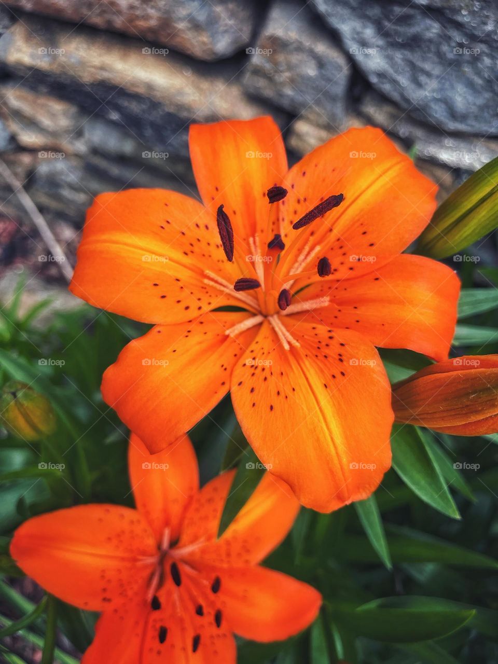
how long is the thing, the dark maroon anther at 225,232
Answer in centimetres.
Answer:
About 2.0 centimetres.
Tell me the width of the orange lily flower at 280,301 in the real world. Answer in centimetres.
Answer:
About 14.3 centimetres.
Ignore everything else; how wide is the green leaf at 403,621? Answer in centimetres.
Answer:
About 1.8 centimetres.
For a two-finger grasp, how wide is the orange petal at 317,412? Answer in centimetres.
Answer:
About 5.3 centimetres.
